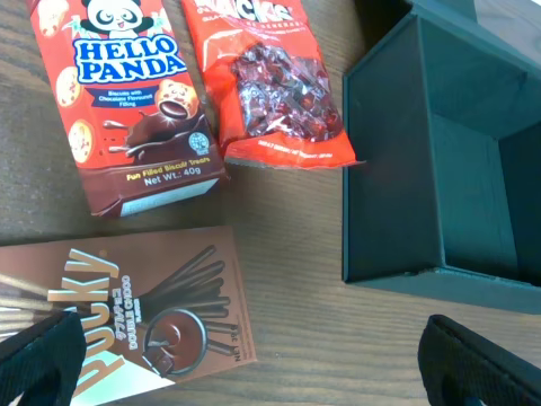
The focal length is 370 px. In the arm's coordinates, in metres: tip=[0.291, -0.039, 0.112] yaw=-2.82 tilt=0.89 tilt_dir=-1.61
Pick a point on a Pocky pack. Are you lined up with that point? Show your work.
Pocky pack: pixel (150, 285)
Spot straight below the gripper: (166, 334)
Error right in the image ≈ -0.010 m
Error up in the image ≈ 0.023 m
Image right, in the arm's axes = (cos(yaw), sin(yaw)) = (cos(-2.82), sin(-2.82)) = (-0.949, -0.316)
Image up, in the arm's axes = (-sin(yaw), cos(yaw)) = (0.316, -0.949)
Move = error right * image right + error up * image up = -0.010 * (-0.949, -0.316) + 0.023 * (0.316, -0.949) = (0.017, -0.019) m
Target = tip + move = (0.291, -0.039) + (0.017, -0.019) = (0.308, -0.058) m
Length of the move = sqrt(0.017^2 + (-0.019)^2) = 0.025 m
Lined up (within 0.02 m)? 0.025 >= 0.02, so no
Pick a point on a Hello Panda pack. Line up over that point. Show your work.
Hello Panda pack: pixel (145, 150)
Spot straight below the gripper: (166, 334)
Error right in the image ≈ -0.021 m
Error up in the image ≈ 0.088 m
Image right, in the arm's axes = (cos(yaw), sin(yaw)) = (cos(-2.82), sin(-2.82)) = (-0.949, -0.316)
Image up, in the arm's axes = (-sin(yaw), cos(yaw)) = (0.316, -0.949)
Move = error right * image right + error up * image up = -0.021 * (-0.949, -0.316) + 0.088 * (0.316, -0.949) = (0.048, -0.077) m
Target = tip + move = (0.291, -0.039) + (0.048, -0.077) = (0.339, -0.116) m
Length of the move = sqrt(0.048^2 + (-0.077)^2) = 0.091 m
Lined up before the move (within 0.02 m)? 0.091 >= 0.02, so no
